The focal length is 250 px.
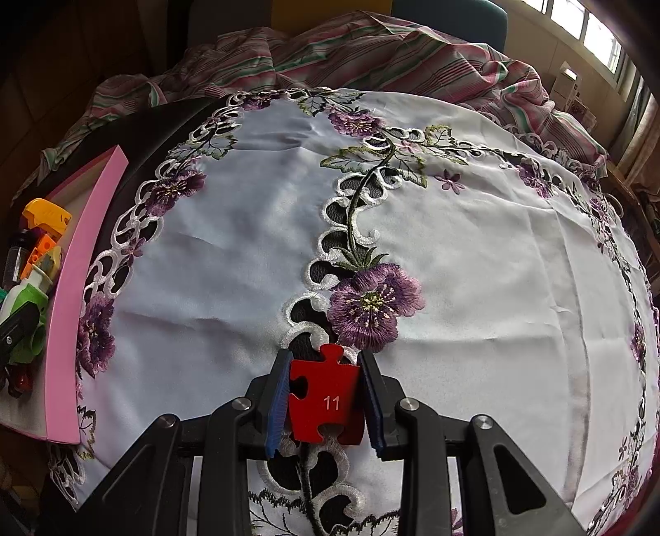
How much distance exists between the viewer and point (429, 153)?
0.212m

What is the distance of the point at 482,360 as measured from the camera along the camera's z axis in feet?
0.422

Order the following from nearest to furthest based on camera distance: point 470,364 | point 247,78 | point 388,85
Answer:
point 470,364, point 388,85, point 247,78

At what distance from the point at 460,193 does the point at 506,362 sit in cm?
14.9

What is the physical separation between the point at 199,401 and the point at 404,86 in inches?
20.78

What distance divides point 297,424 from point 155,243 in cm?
15.7

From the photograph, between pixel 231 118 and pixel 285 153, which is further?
pixel 231 118

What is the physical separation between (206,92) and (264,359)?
52.3 centimetres

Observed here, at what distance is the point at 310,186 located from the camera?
186 millimetres

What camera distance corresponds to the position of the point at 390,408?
0.078 meters

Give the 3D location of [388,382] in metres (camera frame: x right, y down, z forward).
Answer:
(0.026, 0.038, 0.095)

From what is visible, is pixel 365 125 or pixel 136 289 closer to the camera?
pixel 136 289

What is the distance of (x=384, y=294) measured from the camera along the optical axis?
0.146 m

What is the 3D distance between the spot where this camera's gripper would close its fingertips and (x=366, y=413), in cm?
4.0

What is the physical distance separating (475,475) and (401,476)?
2.59 inches

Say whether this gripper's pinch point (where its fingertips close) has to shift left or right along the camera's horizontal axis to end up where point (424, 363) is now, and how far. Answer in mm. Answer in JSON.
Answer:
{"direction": "right", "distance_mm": 54}

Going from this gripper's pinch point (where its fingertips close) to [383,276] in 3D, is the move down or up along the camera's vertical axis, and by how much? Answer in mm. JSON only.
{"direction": "up", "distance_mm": 43}

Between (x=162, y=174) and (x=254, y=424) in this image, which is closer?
(x=254, y=424)

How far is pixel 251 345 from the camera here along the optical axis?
12.9cm

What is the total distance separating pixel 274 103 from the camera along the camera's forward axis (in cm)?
25.5

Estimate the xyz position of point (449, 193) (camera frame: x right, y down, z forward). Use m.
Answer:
(0.109, -0.082, 0.192)

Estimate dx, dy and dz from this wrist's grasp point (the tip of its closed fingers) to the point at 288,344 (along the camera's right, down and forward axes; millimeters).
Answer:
(-20, -7, 2)

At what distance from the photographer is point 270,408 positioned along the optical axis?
0.077m

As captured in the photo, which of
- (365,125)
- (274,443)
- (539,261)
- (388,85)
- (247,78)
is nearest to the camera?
(274,443)

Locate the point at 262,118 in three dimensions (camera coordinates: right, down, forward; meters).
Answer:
(-0.071, -0.194, 0.237)

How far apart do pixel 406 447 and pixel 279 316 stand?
3.73 inches

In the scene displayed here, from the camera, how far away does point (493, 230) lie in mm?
176
